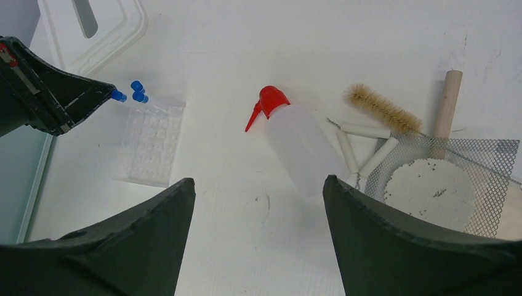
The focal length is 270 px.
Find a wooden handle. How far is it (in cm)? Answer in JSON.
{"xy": [453, 75], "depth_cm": 27.3}
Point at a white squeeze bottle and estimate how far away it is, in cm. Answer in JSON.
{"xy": [310, 160], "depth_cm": 29.4}
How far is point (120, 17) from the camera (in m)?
0.489
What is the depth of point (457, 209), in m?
0.239
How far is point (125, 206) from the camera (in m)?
0.411
